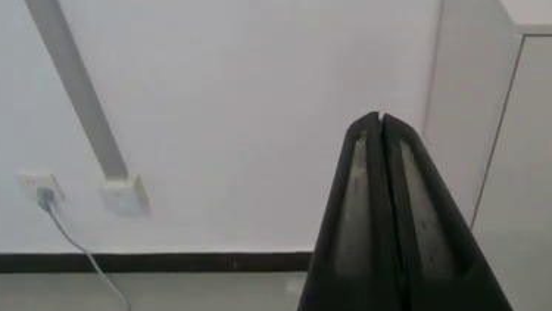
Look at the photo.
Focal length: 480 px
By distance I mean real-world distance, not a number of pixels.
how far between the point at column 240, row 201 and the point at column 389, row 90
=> I get 39.9 centimeters.
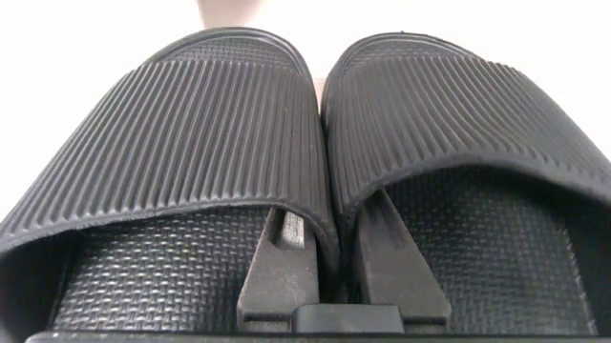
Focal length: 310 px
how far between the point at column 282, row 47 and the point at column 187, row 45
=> I get 4.0 centimeters.
